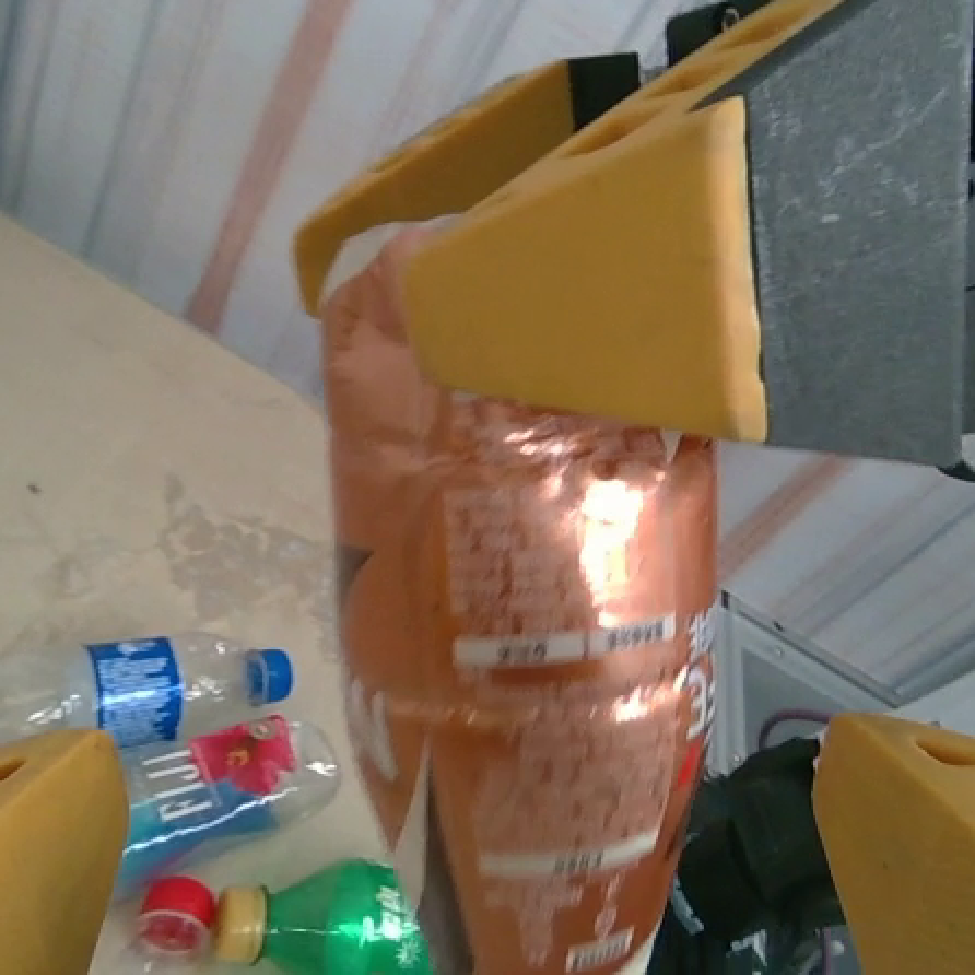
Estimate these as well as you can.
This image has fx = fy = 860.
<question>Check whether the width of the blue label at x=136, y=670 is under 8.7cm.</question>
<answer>Yes</answer>
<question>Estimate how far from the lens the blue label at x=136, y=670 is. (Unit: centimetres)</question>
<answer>Roughly 41.7cm</answer>
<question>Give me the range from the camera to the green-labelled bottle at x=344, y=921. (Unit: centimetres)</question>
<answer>Roughly 38.3cm</answer>
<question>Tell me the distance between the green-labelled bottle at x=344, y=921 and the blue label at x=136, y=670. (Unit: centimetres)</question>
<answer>Roughly 15.3cm</answer>
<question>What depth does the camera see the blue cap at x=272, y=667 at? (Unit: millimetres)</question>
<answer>Roughly 477mm</answer>
